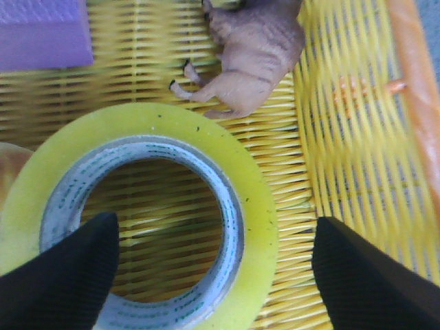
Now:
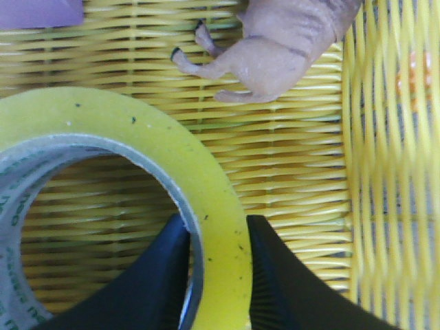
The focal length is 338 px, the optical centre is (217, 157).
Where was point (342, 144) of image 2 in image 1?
[301, 146]
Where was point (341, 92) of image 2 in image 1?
[295, 108]
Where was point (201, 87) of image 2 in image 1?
[191, 109]
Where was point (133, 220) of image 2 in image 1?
[144, 219]
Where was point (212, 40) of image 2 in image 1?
[197, 73]
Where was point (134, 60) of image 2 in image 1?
[136, 91]
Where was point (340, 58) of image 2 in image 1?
[292, 84]
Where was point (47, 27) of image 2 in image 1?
[63, 67]
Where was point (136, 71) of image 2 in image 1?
[138, 99]
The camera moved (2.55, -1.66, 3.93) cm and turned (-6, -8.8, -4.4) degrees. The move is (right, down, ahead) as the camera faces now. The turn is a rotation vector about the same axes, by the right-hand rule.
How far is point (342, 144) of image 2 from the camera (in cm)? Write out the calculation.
Same point in image 1: (301, 146)
Lens distortion: small
Corrected for the turn = (301, 146) rotated by (6, 8.8, 4.4) degrees = (362, 118)
Shift in y = 118 - 144 = -26 px
Pixels from centre = 118 - 157 = -39 px
Depth = (focal length * move down - pixels from centre * move ahead) / shift = (338 * (-1.66) - (-39) * 3.93) / (-26) = (-561.08 - (-153.27)) / (-26) = -407.81 / (-26) = 15.7 cm
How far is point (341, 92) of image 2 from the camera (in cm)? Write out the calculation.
Same point in image 1: (295, 108)
Lens distortion: small
Corrected for the turn = (295, 108) rotated by (6, 8.8, 4.4) degrees = (360, 76)
Shift in x = 360 - 341 = 19 px
Pixels from centre = 360 - 217 = 143 px
Depth = (focal length * move right - pixels from centre * move ahead) / shift = (338 * 2.55 - 143 * 3.93) / 19 = (861.9 - 561.99) / 19 = 299.91 / 19 = 15.8 cm
